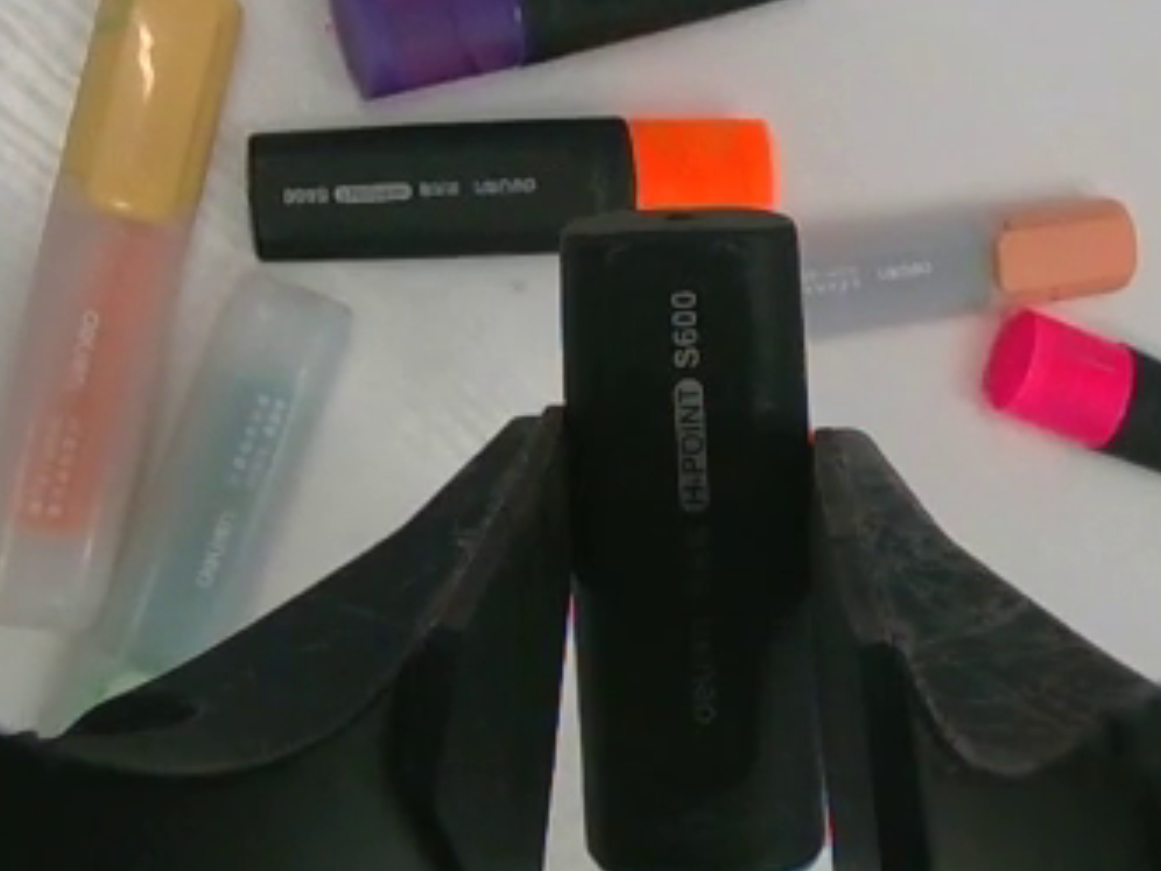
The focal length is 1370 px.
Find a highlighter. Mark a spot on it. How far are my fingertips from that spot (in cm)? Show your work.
Where the fingertips would meet: at (694, 455), depth ≈ 14.9 cm
Highlighter: at (166, 26), depth ≈ 23.5 cm
Ahead = object depth - fingertip depth = 23.5 - 14.9 = 8.6 cm
Right of the fingertips ≈ -9.5 cm
Down from the fingertips ≈ -6.5 cm
Distance = √(ahead² + right² + down²) = √(8.6² + (-9.5)² + (-6.5)²) = 14.4 cm
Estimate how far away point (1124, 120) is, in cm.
34.5
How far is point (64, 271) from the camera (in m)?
0.235
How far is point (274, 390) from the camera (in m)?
0.254
